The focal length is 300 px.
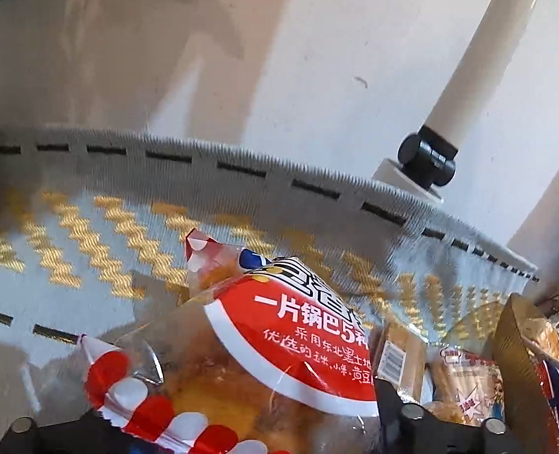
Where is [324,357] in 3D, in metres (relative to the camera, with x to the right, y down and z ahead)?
(0.013, 0.036, 0.078)

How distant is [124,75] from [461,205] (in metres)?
0.32

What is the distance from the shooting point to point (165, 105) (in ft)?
0.62

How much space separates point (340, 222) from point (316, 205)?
17 mm

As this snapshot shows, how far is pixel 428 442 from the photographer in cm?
5.7

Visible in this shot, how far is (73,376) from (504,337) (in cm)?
31.2

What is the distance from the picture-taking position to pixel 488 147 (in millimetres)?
241

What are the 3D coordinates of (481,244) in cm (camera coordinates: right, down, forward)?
(15.8, 0.8, 19.7)

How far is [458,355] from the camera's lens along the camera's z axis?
0.573 ft

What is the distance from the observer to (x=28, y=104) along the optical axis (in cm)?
15.7

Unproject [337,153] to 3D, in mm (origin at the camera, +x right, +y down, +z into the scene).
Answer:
(46, -59, 230)

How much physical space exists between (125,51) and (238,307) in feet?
0.62

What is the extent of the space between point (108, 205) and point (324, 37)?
180 millimetres

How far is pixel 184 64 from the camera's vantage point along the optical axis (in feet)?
0.58

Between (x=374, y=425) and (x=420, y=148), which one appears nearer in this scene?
(x=374, y=425)

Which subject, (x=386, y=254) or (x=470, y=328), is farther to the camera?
(x=470, y=328)

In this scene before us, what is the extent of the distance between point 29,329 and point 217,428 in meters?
0.12

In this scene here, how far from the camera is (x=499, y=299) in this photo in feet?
0.93

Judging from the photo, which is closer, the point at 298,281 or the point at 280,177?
the point at 298,281

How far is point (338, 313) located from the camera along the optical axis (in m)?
0.10

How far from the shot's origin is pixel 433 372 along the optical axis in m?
0.17

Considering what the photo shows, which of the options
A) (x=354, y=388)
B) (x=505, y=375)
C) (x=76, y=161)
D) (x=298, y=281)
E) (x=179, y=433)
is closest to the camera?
(x=179, y=433)

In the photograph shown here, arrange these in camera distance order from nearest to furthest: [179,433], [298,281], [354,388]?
[179,433]
[354,388]
[298,281]
